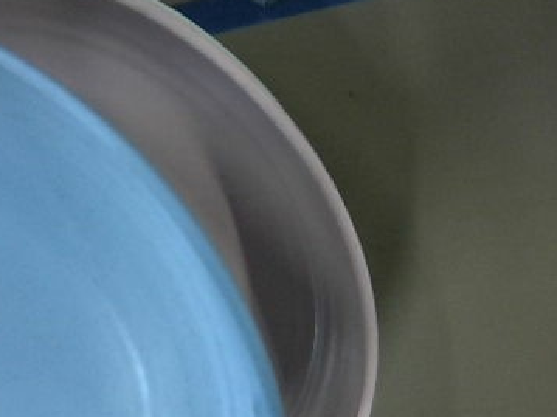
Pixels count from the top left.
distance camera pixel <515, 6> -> 19.1 cm
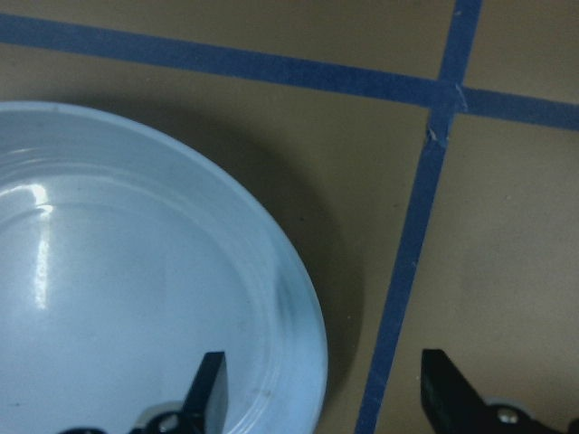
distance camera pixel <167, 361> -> 18.8 cm
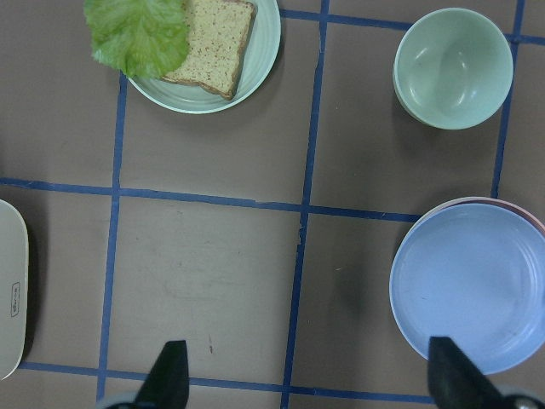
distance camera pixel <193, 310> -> 51.2 cm
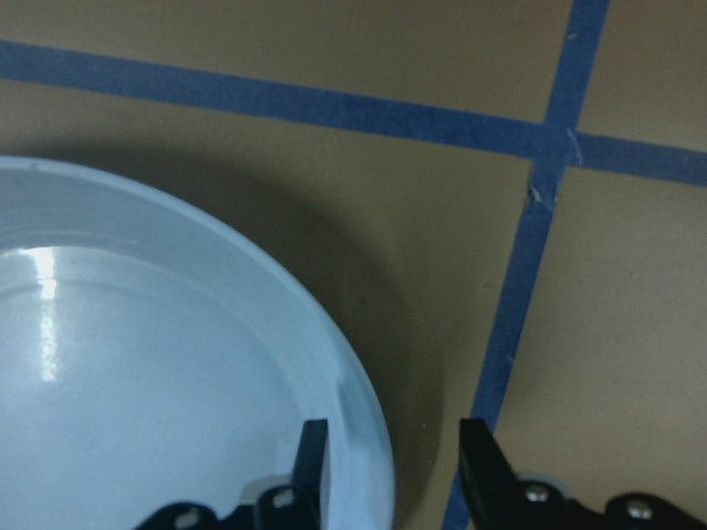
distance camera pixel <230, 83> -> 14.3 cm
